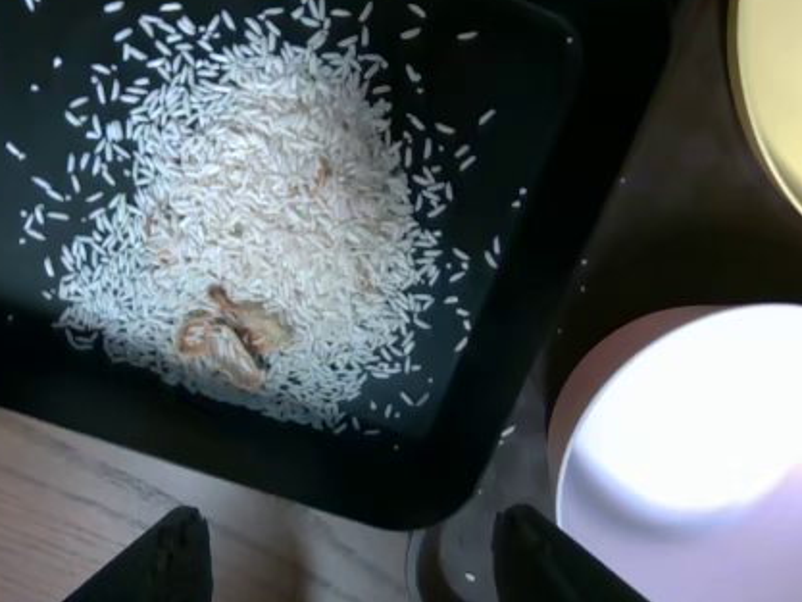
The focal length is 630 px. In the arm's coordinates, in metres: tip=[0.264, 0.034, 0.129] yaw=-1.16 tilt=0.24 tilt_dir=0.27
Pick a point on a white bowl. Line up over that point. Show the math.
White bowl: pixel (741, 426)
Where the gripper would land: (332, 331)
Error right in the image: about 0.159 m
Error up in the image: about -0.038 m
Image right, in the arm's axes = (cos(yaw), sin(yaw)) = (cos(-1.16), sin(-1.16)) = (0.399, -0.917)
Image up, in the arm's axes = (-sin(yaw), cos(yaw)) = (0.917, 0.399)
Move = error right * image right + error up * image up = 0.159 * (0.399, -0.917) + (-0.038) * (0.917, 0.399) = (0.029, -0.161) m
Target = tip + move = (0.264, 0.034) + (0.029, -0.161) = (0.293, -0.127) m
Length of the move = sqrt(0.029^2 + (-0.161)^2) = 0.164 m
Lined up before the move (within 0.02 m)? 0.164 >= 0.02, so no
